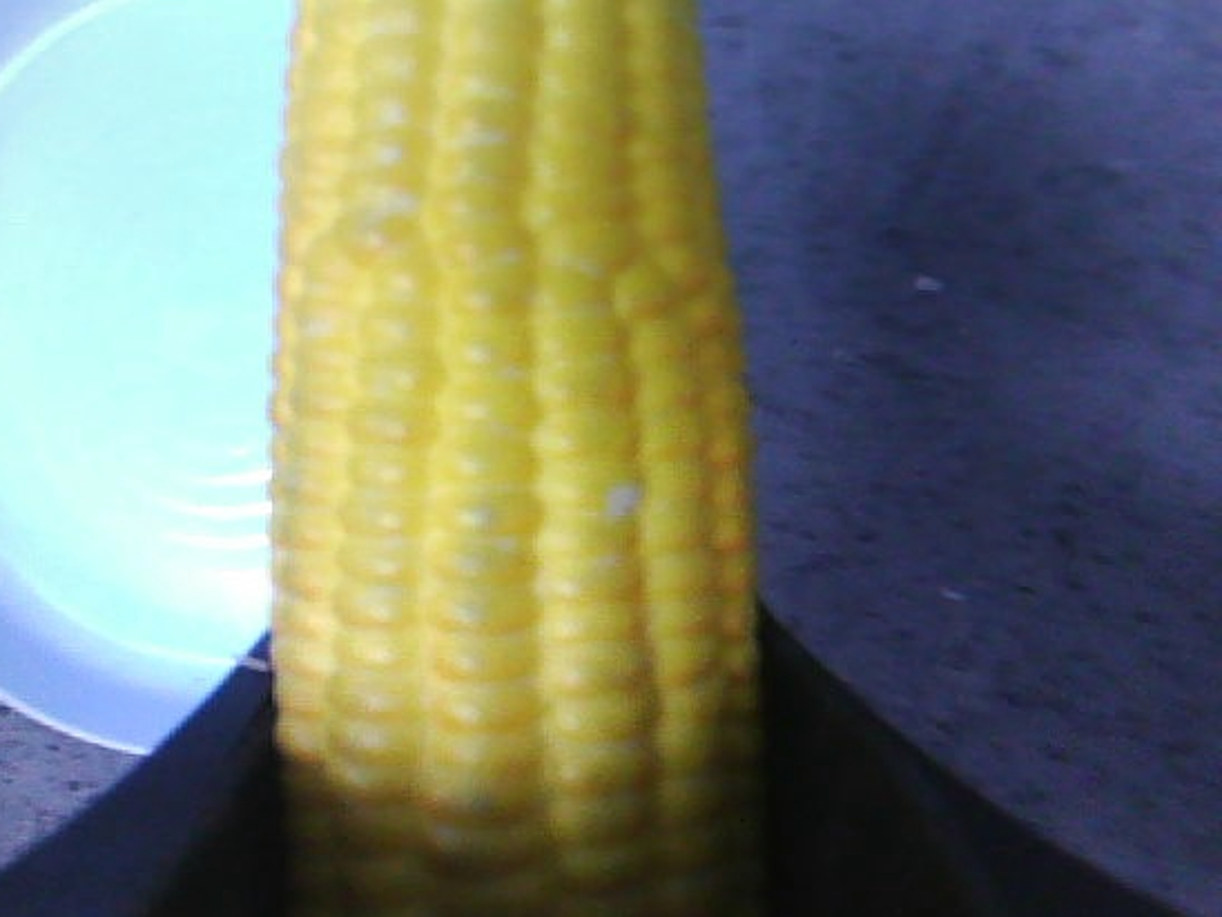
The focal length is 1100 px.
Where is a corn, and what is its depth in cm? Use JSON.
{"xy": [509, 449], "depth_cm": 8.4}
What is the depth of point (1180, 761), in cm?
20.3
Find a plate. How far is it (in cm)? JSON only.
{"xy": [41, 360], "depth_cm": 25.5}
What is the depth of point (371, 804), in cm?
8.7
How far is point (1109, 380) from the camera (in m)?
0.208
